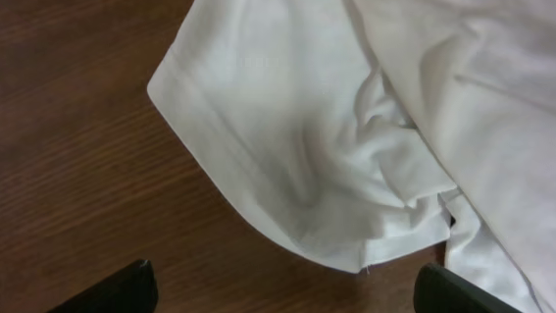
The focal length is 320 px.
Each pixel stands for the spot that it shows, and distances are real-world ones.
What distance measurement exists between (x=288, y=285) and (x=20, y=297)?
0.383 ft

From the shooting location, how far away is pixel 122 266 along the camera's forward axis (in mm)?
134

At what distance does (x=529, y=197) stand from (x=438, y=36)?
0.226 ft

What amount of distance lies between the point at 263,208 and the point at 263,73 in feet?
0.192

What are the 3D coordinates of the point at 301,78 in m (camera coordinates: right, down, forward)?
(0.010, -0.033, 0.136)

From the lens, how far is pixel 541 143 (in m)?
0.113

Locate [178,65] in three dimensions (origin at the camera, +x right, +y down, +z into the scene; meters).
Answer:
(-0.044, -0.040, 0.141)

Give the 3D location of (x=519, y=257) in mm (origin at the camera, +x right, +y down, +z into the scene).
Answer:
(85, 36, 109)

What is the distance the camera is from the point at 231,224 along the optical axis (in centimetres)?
13.3

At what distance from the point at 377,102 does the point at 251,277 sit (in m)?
0.088

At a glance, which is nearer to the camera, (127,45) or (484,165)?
(484,165)

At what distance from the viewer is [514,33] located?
12.3 cm

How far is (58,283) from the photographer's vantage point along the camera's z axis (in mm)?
137

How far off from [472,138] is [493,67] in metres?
0.030

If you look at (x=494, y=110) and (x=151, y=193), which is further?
(x=151, y=193)

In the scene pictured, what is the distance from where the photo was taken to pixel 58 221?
14.3 cm

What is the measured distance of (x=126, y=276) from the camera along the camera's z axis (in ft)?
0.262

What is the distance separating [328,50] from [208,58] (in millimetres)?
52

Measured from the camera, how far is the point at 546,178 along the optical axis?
0.360 feet

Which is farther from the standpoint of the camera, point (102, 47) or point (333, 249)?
point (102, 47)

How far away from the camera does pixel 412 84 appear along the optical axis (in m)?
0.124
